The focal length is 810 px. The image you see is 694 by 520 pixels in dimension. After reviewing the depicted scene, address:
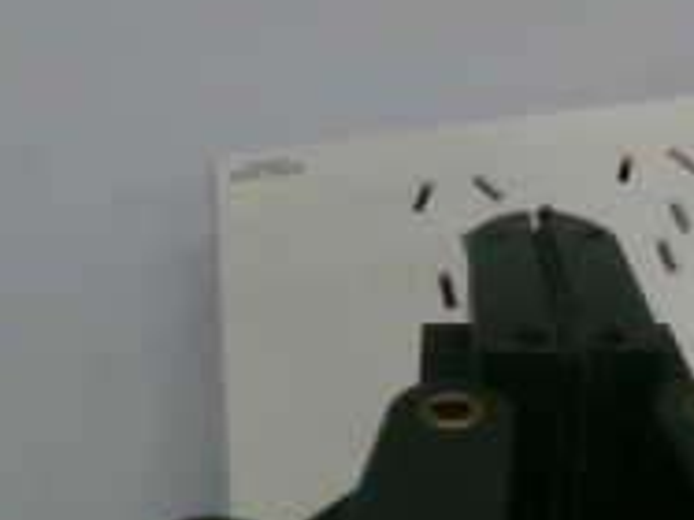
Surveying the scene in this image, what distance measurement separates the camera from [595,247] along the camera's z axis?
98mm

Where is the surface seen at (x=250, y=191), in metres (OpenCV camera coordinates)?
(-0.019, -0.014, 0.170)

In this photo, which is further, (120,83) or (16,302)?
(120,83)

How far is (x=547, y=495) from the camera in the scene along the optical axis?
82mm

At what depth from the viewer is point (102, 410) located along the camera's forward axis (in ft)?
0.56

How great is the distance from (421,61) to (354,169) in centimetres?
6.9

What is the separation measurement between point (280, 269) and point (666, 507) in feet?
0.33

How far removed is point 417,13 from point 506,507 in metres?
0.20

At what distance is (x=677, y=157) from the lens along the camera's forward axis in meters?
0.17

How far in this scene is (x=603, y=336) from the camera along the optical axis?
8.1cm

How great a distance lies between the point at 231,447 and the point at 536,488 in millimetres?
68

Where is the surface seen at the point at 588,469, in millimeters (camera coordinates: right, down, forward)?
(25, 21, 80)

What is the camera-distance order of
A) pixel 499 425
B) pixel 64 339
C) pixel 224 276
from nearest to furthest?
1. pixel 499 425
2. pixel 224 276
3. pixel 64 339

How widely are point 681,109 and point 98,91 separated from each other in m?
0.15

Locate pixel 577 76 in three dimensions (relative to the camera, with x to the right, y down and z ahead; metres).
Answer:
(0.065, -0.052, 0.220)

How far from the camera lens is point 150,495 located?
0.16 metres

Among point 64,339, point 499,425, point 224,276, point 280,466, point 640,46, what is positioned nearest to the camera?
point 499,425

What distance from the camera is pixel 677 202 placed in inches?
6.34

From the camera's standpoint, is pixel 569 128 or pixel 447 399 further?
pixel 569 128

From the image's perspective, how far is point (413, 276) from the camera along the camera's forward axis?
0.509ft

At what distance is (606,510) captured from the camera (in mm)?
81

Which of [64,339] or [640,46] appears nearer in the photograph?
[64,339]

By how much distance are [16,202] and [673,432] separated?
176 millimetres
